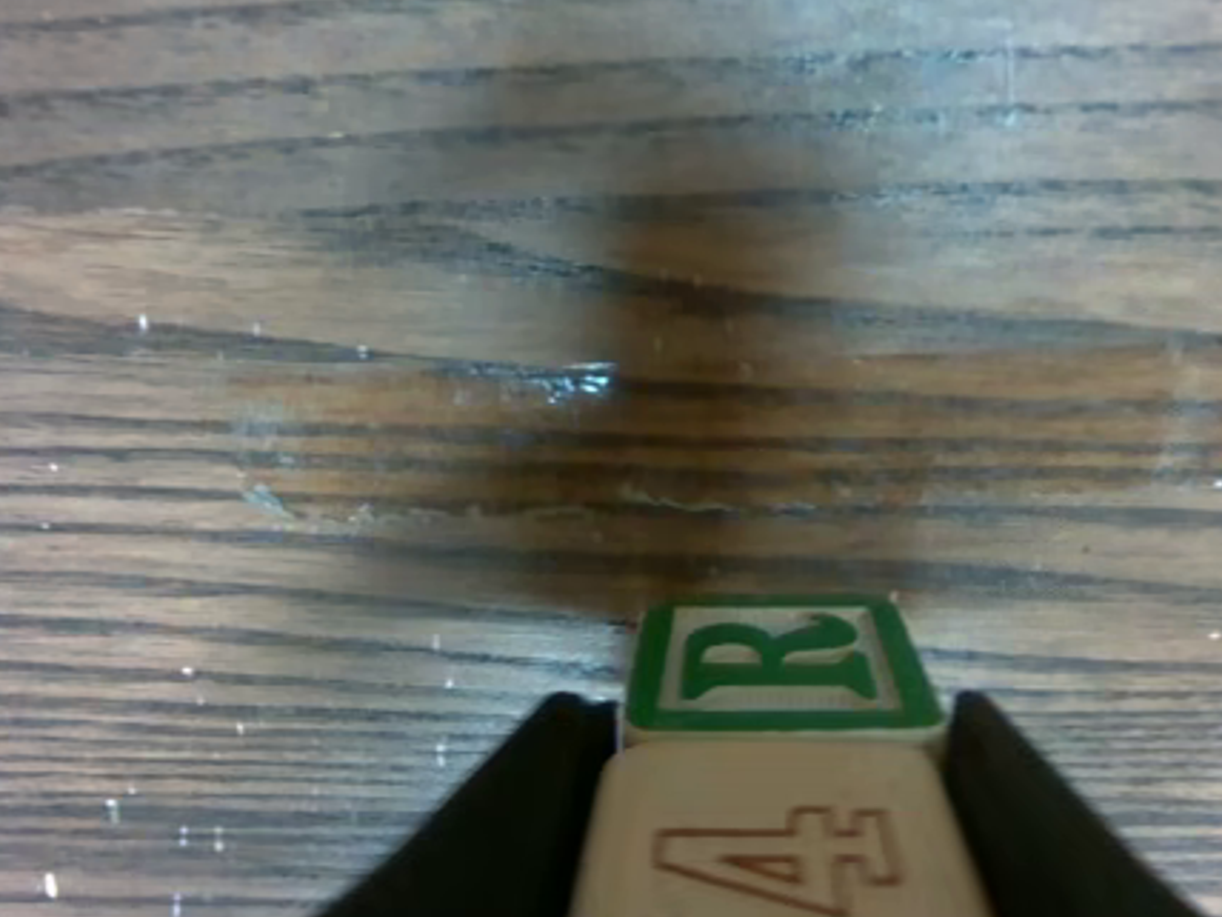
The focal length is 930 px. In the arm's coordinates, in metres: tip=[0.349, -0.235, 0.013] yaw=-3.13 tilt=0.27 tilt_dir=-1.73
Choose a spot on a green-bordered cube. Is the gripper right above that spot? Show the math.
Green-bordered cube: pixel (760, 664)
Spot straight below the gripper: (729, 665)
Error right in the image ≈ 0.002 m
Error up in the image ≈ 0.009 m
Image right, in the arm's axes = (cos(yaw), sin(yaw)) = (cos(-3.13), sin(-3.13)) = (-1.000, -0.012)
Image up, in the arm's axes = (-sin(yaw), cos(yaw)) = (0.012, -1.000)
Move = error right × image right + error up × image up = 0.002 × (-1.000, -0.012) + 0.009 × (0.012, -1.000) = (-0.002, -0.009) m
Target = tip + move = (0.349, -0.235) + (-0.002, -0.009) = (0.347, -0.244) m
Distance to move = √((-0.002)² + (-0.009)²) = 0.009 m
Lined up (within 0.02 m)? 0.009 < 0.02, so yes
